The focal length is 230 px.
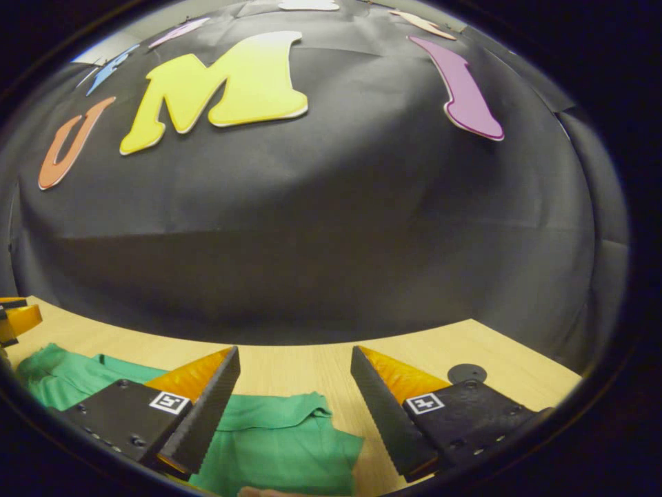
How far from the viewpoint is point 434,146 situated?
0.867ft

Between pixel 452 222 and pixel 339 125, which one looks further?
pixel 452 222

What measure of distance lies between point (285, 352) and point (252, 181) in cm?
26.7

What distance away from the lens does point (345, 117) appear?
250 mm

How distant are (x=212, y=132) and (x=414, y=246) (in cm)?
33.8

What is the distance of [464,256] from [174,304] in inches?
18.20

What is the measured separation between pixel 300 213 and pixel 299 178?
0.163 feet

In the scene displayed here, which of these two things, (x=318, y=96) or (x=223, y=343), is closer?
(x=318, y=96)

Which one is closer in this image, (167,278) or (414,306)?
(167,278)

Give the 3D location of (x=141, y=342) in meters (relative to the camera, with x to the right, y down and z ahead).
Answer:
(-0.294, 0.172, 0.222)

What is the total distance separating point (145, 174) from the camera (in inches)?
9.05

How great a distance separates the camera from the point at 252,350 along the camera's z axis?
10.79 inches

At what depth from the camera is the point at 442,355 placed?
255mm

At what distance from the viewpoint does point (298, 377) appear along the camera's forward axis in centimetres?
22.0

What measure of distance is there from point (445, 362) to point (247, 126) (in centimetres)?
45.5

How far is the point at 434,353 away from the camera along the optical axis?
0.263 meters

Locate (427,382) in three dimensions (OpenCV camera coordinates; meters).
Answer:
(0.053, 0.076, 0.085)

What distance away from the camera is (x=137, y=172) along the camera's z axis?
0.226 m

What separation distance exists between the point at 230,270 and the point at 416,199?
27.3cm

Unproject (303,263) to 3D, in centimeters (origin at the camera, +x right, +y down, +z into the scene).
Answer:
(-3.5, 2.2, 28.4)

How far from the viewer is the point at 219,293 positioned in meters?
0.277
